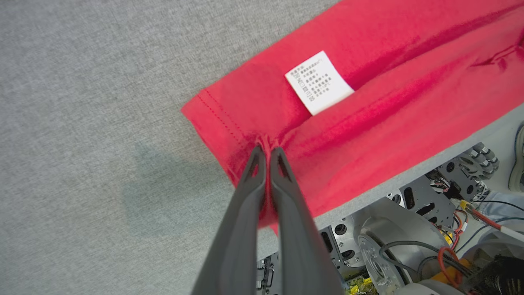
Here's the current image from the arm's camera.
Before the grasp: does the care label at pixel <319, 81> fit within a 1.4 cm grip aperture? Reply YES or NO.

NO.

